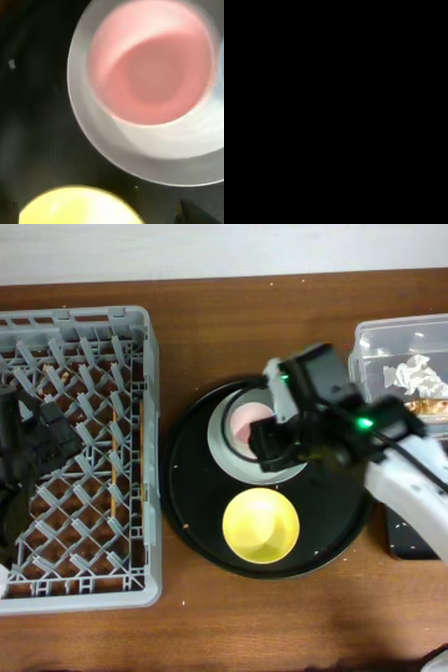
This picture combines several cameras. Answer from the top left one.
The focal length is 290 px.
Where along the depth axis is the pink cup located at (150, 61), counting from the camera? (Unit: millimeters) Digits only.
249
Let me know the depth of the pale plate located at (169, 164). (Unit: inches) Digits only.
9.9
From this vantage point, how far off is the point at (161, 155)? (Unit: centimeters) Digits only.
25.7
